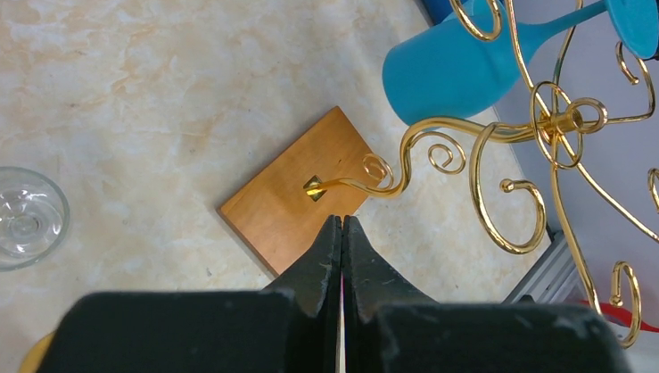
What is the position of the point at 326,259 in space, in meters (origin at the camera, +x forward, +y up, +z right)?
(0.098, -0.018, -0.001)

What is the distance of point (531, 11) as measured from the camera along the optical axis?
691mm

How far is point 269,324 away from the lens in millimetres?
32

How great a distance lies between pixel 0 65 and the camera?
1.170 ft

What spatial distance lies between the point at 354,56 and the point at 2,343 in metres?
0.512

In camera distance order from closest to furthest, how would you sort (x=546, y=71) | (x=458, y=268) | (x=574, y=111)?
(x=574, y=111), (x=458, y=268), (x=546, y=71)

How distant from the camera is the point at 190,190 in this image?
0.426 meters

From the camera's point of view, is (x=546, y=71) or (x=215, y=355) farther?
(x=546, y=71)

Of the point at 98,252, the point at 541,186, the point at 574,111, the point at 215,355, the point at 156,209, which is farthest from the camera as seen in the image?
the point at 541,186

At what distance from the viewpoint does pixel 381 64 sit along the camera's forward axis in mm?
599

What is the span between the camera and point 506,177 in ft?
2.368

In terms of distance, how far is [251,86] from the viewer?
481 mm

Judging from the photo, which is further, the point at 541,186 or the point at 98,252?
the point at 541,186

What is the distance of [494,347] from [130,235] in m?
0.419

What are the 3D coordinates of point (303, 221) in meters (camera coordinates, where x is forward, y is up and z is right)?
(0.471, -0.042, -0.031)

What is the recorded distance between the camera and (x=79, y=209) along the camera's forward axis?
372 mm

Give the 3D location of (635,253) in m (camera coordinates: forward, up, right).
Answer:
(0.731, -0.132, 0.601)

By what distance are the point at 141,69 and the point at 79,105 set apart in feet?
0.237

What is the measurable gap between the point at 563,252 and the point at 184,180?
0.746 metres

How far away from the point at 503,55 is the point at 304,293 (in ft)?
0.908

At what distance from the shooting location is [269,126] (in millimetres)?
486

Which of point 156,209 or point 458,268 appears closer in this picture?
point 156,209

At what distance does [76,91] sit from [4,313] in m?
0.209
